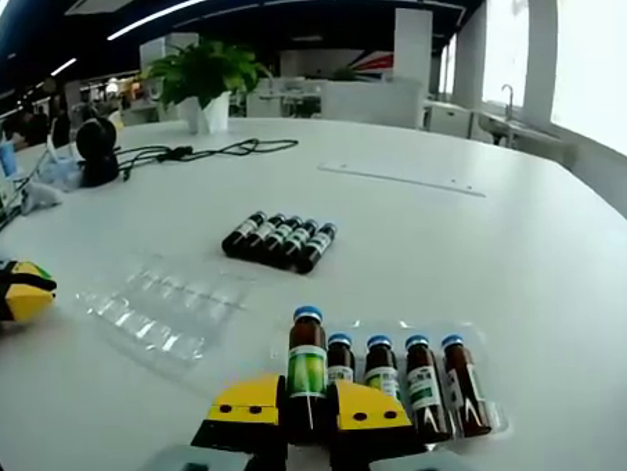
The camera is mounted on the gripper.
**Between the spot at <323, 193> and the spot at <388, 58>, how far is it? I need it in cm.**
roughly 609.1 cm

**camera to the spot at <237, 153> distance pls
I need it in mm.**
roughly 614 mm

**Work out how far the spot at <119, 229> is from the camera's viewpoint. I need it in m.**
roughly 0.324 m

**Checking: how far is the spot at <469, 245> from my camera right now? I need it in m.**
roughly 0.297 m

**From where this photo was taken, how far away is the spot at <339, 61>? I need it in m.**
roughly 5.338 m

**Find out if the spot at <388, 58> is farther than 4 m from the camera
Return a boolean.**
true

